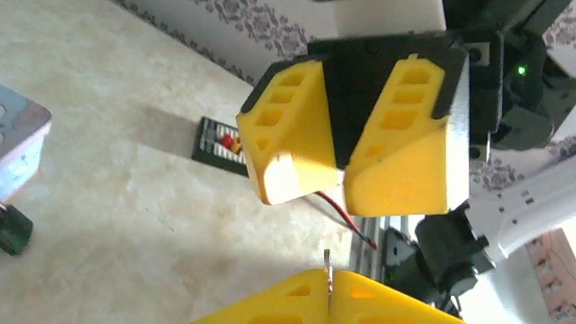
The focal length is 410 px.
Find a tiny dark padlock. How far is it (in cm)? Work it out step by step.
Location: (15, 224)
Edges: (16, 209), (16, 255)
Size in the image = 255 - 209 = 46 px
Actual size ≈ 3.7 cm
Distance from the camera = focal length × actual size / size in the image = 410 × 3.7 / 46 = 33.0 cm
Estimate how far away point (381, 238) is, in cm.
60.0
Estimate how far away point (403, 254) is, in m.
0.587
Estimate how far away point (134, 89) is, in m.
0.542
